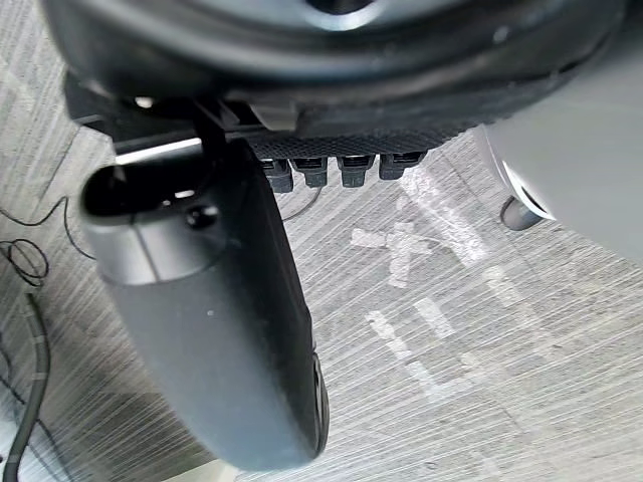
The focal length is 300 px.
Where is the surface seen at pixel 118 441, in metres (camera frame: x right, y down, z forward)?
(-0.838, 0.788, 1.220)

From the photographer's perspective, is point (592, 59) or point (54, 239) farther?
point (54, 239)

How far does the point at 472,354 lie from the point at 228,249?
0.787 metres

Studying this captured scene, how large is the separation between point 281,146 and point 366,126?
0.108 ft

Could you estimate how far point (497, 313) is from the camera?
2.139 ft

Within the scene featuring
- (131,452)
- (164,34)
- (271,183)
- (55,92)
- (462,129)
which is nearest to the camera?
(164,34)

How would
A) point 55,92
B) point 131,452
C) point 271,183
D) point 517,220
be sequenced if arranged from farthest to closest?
point 131,452 > point 55,92 > point 517,220 > point 271,183

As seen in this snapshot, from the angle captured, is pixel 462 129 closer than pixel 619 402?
Yes

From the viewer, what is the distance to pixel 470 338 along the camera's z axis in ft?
2.261

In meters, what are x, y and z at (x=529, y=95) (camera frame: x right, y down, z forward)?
(0.042, -0.031, 0.062)

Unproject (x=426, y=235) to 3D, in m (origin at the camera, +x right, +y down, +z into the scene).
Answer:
(0.209, -0.022, 0.632)

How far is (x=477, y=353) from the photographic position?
2.291 ft

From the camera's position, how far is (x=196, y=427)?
6.1 centimetres

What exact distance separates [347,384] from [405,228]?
0.469m

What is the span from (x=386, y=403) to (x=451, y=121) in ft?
2.899

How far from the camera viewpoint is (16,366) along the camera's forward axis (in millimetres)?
1214

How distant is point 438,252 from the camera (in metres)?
0.638

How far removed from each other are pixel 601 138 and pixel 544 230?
0.486 meters

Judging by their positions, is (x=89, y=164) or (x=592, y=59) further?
(x=89, y=164)

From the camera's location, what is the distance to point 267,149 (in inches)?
3.74

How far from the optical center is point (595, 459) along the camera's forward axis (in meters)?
0.717

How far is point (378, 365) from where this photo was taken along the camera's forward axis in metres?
0.782

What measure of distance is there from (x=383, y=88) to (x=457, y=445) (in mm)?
996
